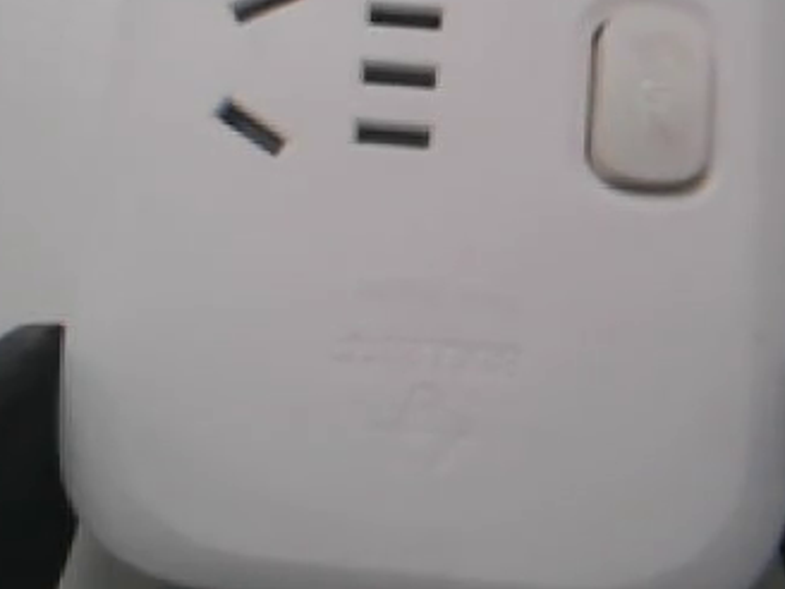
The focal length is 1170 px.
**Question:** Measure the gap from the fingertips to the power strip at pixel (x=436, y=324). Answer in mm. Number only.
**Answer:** 18

